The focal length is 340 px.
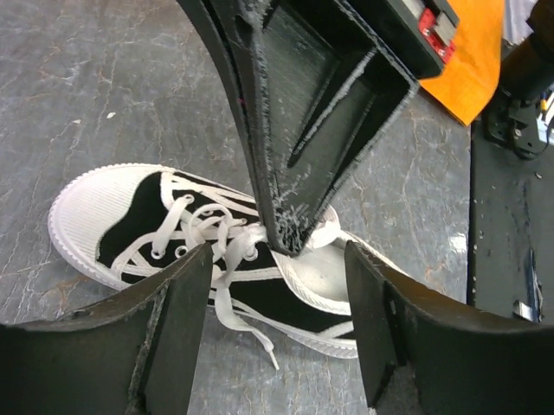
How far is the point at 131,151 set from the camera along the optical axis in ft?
0.933

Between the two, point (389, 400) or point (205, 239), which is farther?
point (205, 239)

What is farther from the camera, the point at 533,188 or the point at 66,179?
the point at 533,188

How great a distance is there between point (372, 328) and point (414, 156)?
0.288 metres

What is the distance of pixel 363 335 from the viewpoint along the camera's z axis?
0.390ft

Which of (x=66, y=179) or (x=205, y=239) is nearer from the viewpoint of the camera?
(x=205, y=239)

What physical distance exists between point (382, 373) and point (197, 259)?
0.071 m

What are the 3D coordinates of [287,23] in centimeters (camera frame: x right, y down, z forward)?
(0.2, -6.1, 11.1)

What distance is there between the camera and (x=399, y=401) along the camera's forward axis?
0.083 m

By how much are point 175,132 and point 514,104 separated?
0.398 meters

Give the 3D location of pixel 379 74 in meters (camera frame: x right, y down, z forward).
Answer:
(0.036, -0.050, 0.125)

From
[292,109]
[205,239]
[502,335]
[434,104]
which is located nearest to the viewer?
[502,335]

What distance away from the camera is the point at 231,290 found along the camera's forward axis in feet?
0.638

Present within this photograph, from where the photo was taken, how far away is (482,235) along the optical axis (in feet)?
1.092

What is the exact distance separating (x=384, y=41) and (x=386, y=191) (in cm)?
23.0

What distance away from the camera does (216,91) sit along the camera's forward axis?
1.091ft

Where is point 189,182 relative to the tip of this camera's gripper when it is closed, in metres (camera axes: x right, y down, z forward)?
(-0.064, -0.037, 0.090)

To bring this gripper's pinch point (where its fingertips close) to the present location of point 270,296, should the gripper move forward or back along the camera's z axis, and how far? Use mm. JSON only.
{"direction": "forward", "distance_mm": 42}

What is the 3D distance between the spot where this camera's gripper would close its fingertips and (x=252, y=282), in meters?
0.048

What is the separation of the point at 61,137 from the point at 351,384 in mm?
300

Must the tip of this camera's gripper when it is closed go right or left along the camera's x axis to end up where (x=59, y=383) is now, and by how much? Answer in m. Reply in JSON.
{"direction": "left", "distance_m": 0.034}

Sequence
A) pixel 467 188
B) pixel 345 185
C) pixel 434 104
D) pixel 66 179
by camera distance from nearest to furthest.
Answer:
pixel 66 179, pixel 345 185, pixel 467 188, pixel 434 104

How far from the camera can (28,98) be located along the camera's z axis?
283mm

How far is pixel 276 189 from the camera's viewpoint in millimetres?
124

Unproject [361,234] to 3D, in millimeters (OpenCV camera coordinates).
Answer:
(70, 23, 302)

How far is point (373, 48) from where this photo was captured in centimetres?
11.3

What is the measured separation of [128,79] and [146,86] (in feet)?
0.060
